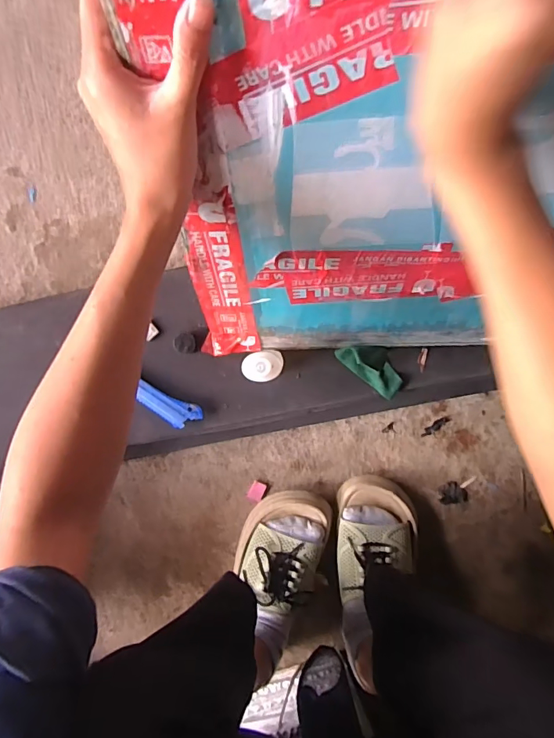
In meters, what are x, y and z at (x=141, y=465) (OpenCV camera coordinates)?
(-0.180, 0.128, 0.601)

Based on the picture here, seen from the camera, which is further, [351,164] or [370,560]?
[370,560]

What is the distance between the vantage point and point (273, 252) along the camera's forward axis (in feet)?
1.190

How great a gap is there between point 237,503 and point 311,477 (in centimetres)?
10.6

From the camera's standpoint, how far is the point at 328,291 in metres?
0.416

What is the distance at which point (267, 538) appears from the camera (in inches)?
22.03

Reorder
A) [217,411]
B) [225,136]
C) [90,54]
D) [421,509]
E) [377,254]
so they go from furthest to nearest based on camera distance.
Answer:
[421,509] → [217,411] → [377,254] → [225,136] → [90,54]

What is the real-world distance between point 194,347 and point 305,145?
284 mm

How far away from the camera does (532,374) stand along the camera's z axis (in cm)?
25.0

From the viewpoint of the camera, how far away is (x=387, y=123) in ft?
0.884

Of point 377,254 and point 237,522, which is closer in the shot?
point 377,254

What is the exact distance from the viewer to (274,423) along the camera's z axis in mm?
544

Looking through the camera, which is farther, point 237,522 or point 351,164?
point 237,522

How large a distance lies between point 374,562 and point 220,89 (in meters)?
0.492

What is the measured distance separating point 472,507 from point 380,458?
13.8 cm

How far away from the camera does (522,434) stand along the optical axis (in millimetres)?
268

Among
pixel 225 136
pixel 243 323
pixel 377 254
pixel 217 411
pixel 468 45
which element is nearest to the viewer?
pixel 468 45

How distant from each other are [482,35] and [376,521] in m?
0.497

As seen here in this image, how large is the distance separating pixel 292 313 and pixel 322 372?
0.350ft

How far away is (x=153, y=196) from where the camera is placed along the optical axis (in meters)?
0.262

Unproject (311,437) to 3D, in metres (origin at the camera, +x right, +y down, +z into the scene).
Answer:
(0.045, 0.089, 0.589)

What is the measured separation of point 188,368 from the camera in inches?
20.42

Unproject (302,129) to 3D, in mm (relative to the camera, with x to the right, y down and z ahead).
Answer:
(15, -143, 272)
